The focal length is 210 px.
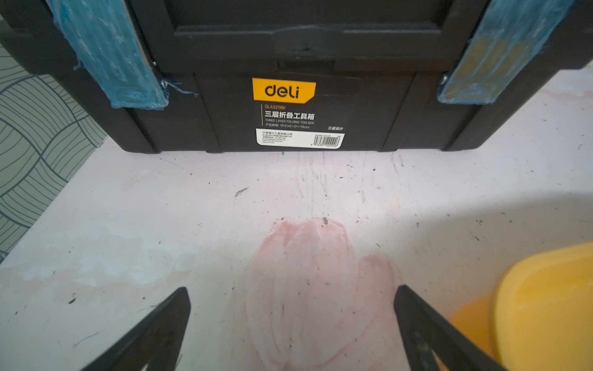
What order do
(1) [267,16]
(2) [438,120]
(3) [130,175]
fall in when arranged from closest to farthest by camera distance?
(1) [267,16] < (2) [438,120] < (3) [130,175]

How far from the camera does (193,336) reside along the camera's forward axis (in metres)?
0.134

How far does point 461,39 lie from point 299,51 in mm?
102

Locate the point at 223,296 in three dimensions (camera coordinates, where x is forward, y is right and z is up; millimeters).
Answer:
(147, -49, -77)

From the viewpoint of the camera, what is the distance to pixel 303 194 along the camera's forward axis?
7.75 inches

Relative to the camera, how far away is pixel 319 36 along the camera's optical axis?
13.2 cm

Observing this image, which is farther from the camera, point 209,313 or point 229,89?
point 229,89

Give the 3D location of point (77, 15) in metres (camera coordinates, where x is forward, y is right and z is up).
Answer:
(0.120, -0.124, 0.089)

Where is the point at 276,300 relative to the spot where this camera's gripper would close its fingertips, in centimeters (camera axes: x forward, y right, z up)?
(5.0, -1.1, -2.8)

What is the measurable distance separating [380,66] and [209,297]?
0.635ft

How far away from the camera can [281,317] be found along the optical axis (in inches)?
5.46

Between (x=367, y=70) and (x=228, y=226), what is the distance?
0.159 meters

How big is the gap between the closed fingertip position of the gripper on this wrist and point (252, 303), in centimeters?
6.3

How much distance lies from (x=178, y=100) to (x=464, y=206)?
0.856 ft

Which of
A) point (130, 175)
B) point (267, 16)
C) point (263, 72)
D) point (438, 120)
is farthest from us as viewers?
point (130, 175)

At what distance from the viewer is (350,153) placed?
0.228 m

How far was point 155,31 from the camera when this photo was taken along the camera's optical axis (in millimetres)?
127

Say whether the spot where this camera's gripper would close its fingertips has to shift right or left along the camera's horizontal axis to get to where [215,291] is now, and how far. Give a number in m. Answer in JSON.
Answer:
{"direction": "left", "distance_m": 0.056}

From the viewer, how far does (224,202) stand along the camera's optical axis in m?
0.192

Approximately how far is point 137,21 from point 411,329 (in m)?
0.207

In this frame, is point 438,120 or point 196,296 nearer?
point 196,296

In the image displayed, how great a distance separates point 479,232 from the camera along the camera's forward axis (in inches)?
6.78

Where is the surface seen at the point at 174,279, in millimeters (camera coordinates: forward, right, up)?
(154, -88, -68)

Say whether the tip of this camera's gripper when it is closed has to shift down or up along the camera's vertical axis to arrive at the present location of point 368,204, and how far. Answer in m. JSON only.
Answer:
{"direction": "up", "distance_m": 0.030}

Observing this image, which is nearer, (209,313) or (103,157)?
(209,313)

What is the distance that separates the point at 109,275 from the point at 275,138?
0.167 meters

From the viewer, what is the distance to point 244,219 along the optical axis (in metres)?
0.182
